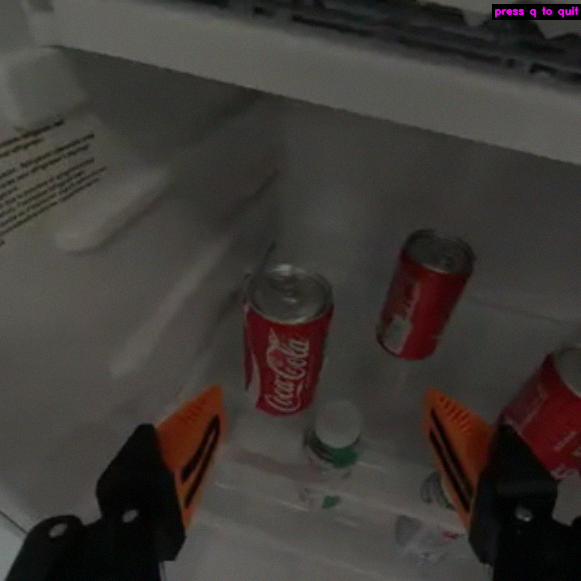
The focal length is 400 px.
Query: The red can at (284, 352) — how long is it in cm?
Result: approximately 11.1 cm
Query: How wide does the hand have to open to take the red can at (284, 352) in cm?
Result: approximately 5.3 cm
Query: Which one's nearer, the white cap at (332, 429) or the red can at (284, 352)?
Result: the red can
